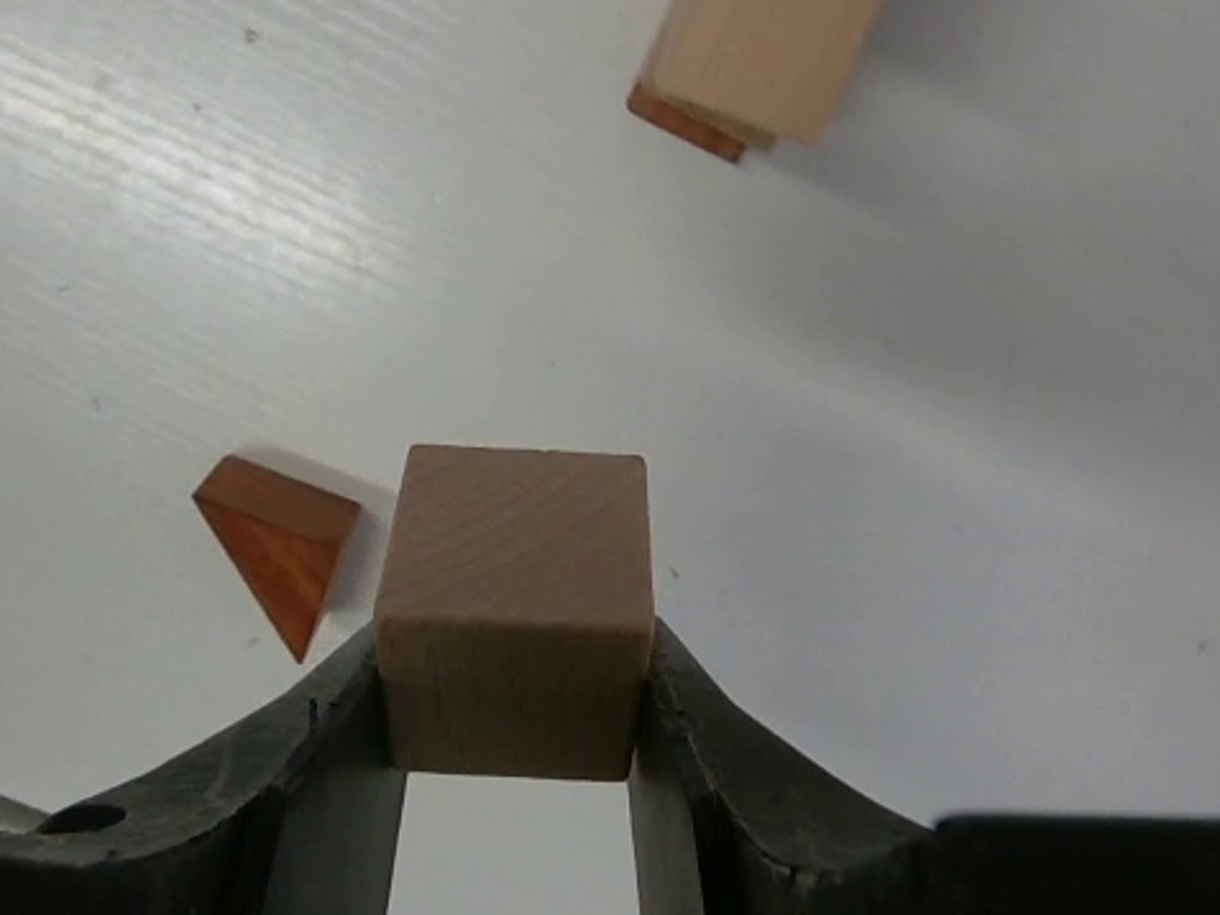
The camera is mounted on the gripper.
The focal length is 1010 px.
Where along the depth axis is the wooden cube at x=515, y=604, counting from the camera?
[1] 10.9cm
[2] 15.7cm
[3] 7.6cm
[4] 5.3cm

[1] 10.9cm

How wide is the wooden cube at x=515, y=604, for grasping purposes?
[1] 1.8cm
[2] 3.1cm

[2] 3.1cm

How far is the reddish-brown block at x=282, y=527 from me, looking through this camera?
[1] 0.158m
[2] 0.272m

[2] 0.272m

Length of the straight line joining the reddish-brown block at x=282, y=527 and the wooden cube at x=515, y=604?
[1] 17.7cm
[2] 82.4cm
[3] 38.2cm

[1] 17.7cm

